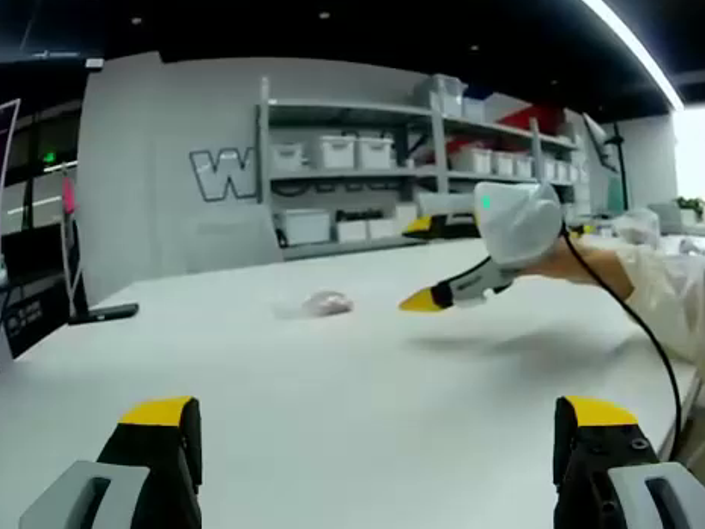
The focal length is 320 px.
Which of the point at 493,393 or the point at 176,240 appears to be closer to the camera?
the point at 493,393

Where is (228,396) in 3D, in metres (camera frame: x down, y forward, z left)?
(0.119, 0.260, 0.115)

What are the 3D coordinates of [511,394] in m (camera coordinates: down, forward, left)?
(0.106, 0.221, -0.126)

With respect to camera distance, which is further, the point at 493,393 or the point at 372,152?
the point at 372,152

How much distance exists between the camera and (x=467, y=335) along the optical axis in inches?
14.09

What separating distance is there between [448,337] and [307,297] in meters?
0.332

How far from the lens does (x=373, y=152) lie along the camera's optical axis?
246.0cm

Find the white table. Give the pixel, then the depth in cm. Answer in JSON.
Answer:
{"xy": [387, 414], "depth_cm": 22.5}

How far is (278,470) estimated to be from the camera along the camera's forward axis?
0.167m

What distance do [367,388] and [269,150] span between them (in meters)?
2.171

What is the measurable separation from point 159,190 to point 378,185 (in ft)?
6.948

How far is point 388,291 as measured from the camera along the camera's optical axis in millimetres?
611

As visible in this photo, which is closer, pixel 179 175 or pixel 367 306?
pixel 367 306

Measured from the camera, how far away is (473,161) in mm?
2981

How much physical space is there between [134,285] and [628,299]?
1.267 metres

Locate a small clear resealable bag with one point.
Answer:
(325,303)

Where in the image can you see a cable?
(655, 340)

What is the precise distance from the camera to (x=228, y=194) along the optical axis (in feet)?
8.734

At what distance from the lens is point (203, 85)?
2.434 meters

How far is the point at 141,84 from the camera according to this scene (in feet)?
7.044
